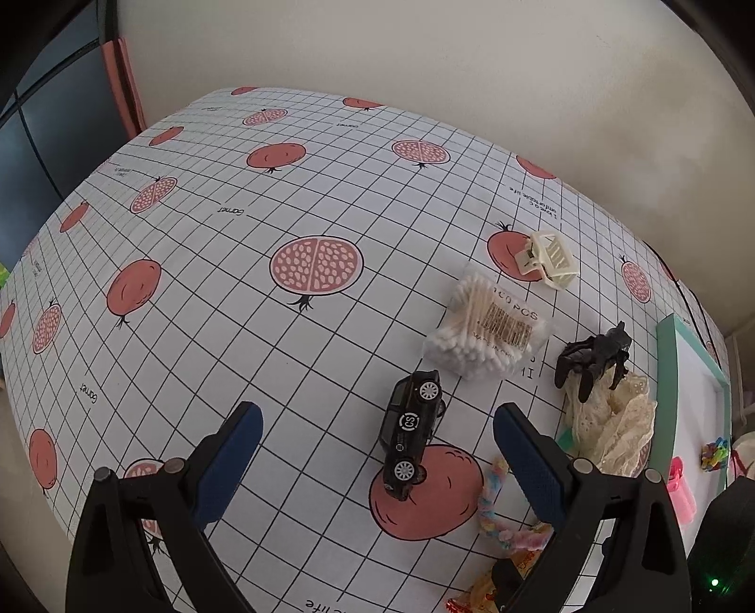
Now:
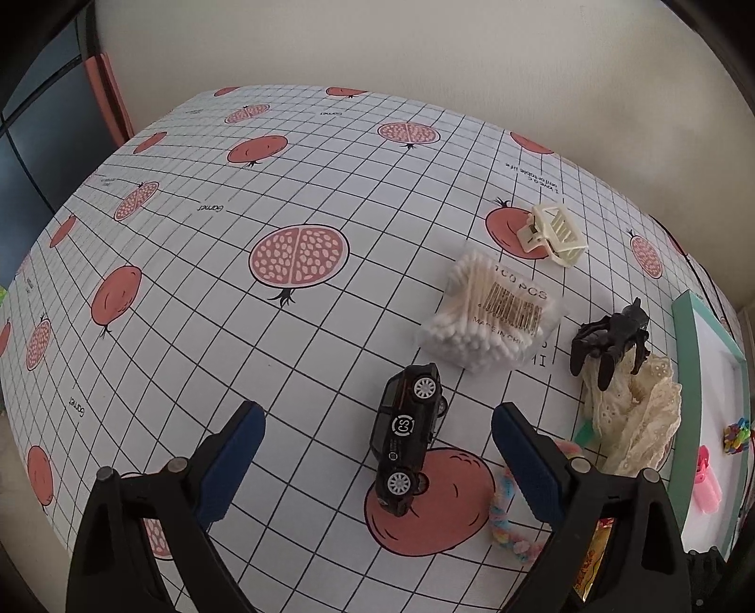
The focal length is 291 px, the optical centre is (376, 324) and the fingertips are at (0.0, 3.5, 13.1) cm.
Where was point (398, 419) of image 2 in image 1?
[405, 416]
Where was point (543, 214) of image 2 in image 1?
[540, 241]
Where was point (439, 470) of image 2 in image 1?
[435, 464]
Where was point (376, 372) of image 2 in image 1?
[384, 376]
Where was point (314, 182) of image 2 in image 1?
[332, 195]
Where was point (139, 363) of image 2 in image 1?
[158, 355]
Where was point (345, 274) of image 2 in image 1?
[359, 285]
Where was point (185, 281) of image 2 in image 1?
[206, 280]
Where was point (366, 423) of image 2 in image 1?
[375, 420]
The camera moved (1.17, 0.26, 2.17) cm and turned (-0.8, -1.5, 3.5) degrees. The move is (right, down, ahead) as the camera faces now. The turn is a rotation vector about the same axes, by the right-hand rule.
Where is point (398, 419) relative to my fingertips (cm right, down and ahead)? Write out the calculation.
In image 1: (405, 416)
Lens distortion: small
Corrected for the turn = (405, 416) rotated by (0.8, 1.5, -3.5) degrees = (418, 410)
Shift in x = 418 - 398 = 20 px
Pixels from centre = 418 - 376 = 42 px
Depth = (focal length * move right - pixels from centre * move ahead) / shift = (291 * 1.17 - 42 * 2.17) / 20 = (340.47 - 91.14) / 20 = 249.33 / 20 = 12.5 cm
Right of the camera ~ 1.0 cm
Down from the camera ~ 4.2 cm
From the fingertips = (right, down, depth) - fingertips = (1.0, 4.2, 12.5) - (0.0, 3.5, 13.1) = (1.0, 0.7, -0.6) cm
Between the fingers? yes
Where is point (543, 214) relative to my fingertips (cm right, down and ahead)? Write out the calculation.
In image 1: (540, 241)
Lens distortion: too large to triangulate
Depth by eye ~ 19.3 cm
Right of the camera ~ 13.4 cm
Down from the camera ~ -8.8 cm
From the fingertips = (right, down, depth) - fingertips = (13.4, -8.8, 19.3) - (0.0, 3.5, 13.1) = (13.4, -12.3, 6.2) cm
Between the fingers? no
